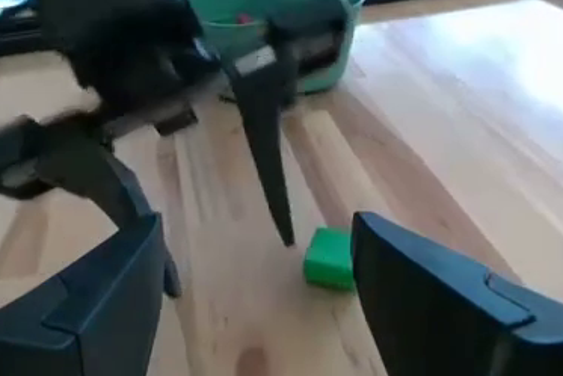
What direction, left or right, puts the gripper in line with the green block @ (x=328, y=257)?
Right
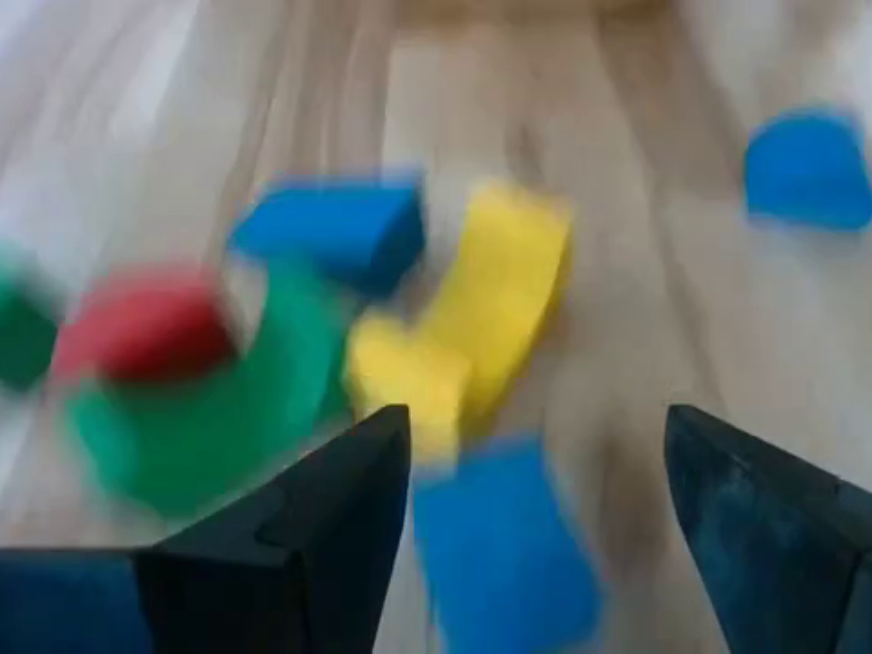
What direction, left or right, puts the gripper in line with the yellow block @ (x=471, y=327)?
Left
